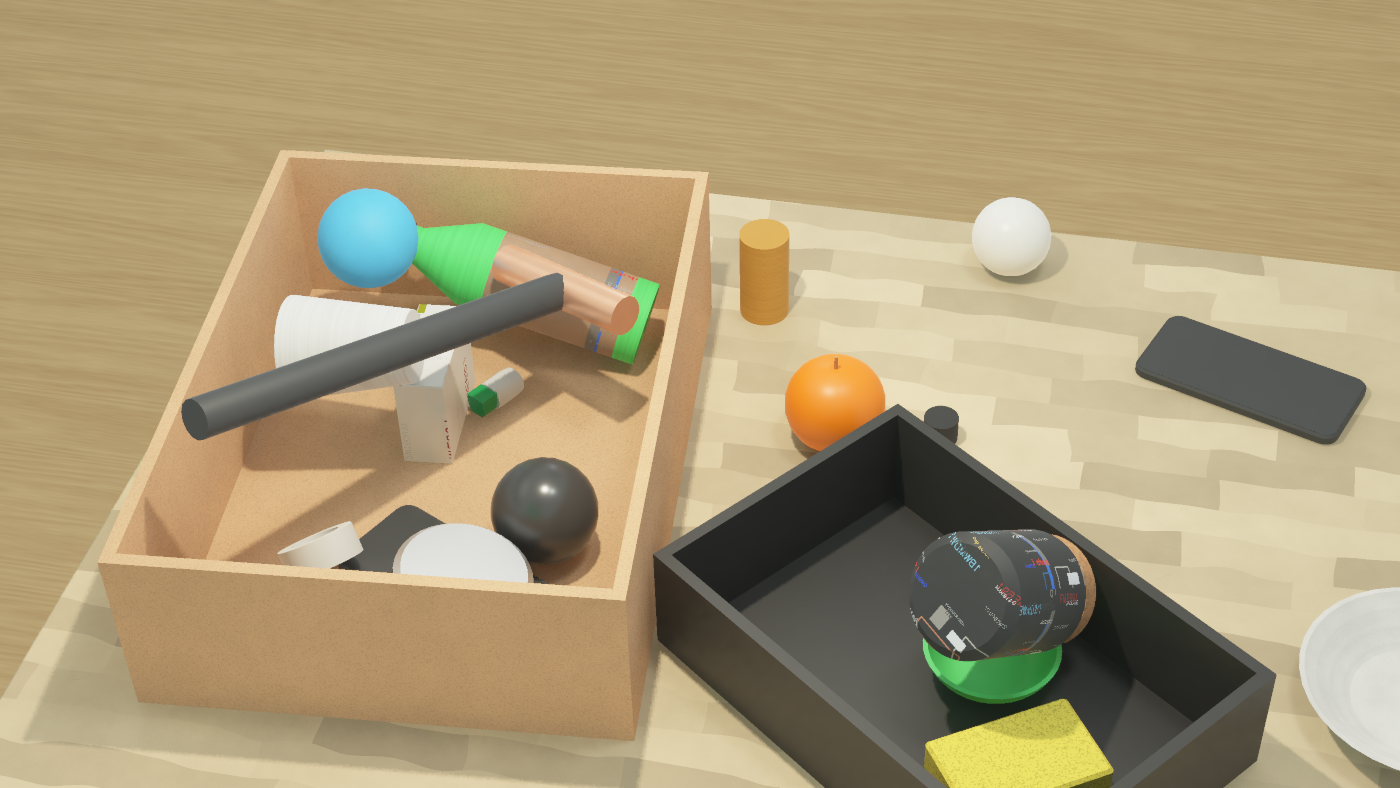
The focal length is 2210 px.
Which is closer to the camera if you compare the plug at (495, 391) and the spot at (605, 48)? The plug at (495, 391)
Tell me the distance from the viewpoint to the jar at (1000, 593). 4 ft
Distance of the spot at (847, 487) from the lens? 5 ft
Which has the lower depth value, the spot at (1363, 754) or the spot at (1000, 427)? The spot at (1363, 754)
